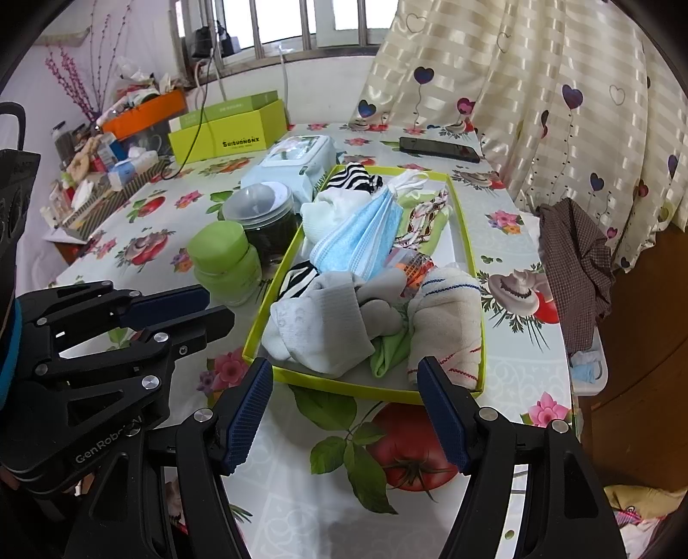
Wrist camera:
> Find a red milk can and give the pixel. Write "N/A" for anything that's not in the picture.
N/A
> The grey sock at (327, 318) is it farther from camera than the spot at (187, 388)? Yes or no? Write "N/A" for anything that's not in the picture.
no
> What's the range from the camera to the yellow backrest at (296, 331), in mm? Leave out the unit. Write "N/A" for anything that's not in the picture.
N/A
